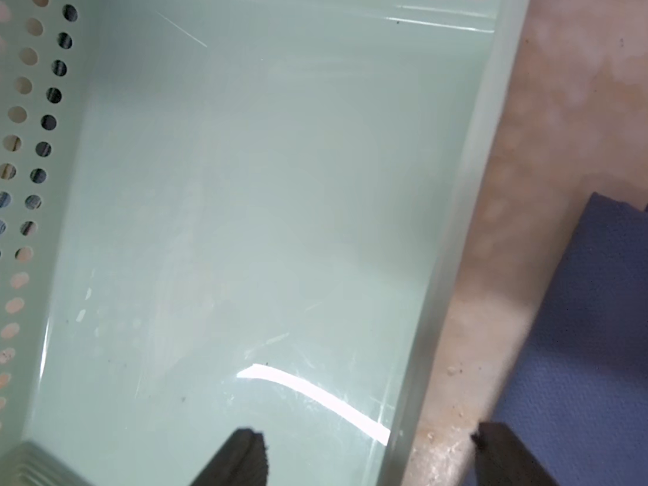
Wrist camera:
Which would the camera see as farther away: pixel column 644, row 445 or pixel column 199, row 76? Pixel column 199, row 76
depth of pixel column 192, row 329
No need to be exact. Spell it out. Two hundred seventeen millimetres
Guess how far pixel column 176, row 381 is from the lens. No need to be exact. Spell it out. Two hundred twenty-two millimetres
What's the distance to pixel column 167, row 52 from the camera position? No need to be exact. Spell it out. Two hundred fifteen millimetres
